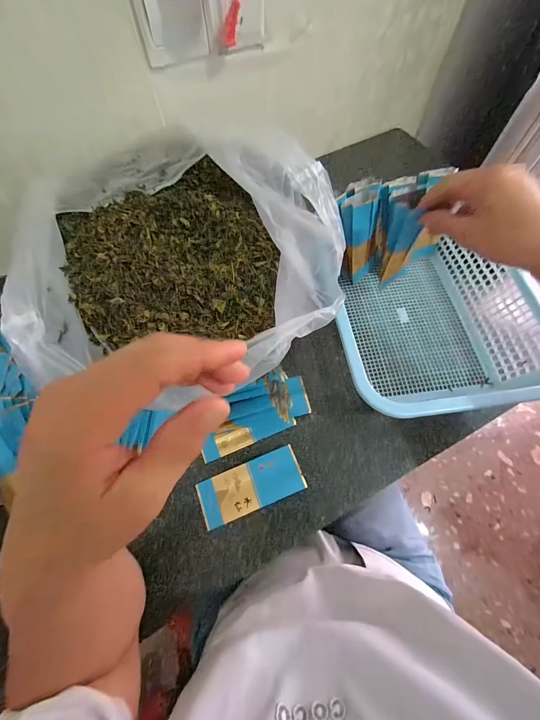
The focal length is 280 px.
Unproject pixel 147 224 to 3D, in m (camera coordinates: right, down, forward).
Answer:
(-0.143, -0.157, 0.329)

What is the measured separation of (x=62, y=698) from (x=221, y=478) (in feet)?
0.66

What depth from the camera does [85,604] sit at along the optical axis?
22.4 centimetres

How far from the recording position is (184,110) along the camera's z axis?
1.415 feet

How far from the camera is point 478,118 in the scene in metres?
0.63

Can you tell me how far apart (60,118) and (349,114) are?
0.51 m

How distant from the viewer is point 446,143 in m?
0.69

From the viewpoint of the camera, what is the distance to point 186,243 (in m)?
0.35

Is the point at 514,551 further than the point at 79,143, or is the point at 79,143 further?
the point at 514,551

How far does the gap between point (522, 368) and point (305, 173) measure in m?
0.37

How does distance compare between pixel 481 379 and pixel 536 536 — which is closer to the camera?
pixel 481 379

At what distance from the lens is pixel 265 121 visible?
50.3 centimetres

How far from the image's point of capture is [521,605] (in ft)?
2.88

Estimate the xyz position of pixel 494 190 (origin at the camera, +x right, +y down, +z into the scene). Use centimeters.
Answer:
(19.0, -14.4, 24.4)

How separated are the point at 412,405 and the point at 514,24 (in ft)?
2.41

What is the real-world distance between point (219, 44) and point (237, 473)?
590mm

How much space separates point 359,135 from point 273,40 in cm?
27.7

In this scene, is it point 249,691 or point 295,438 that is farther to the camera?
point 295,438

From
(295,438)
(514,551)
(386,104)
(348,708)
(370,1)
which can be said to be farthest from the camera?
(514,551)

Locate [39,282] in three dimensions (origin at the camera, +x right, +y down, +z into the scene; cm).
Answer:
(-22.8, -7.7, 27.8)

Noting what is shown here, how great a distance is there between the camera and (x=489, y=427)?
1103mm

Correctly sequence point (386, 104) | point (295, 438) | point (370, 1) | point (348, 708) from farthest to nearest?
point (386, 104) > point (370, 1) > point (295, 438) > point (348, 708)

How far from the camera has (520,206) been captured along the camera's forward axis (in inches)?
9.22
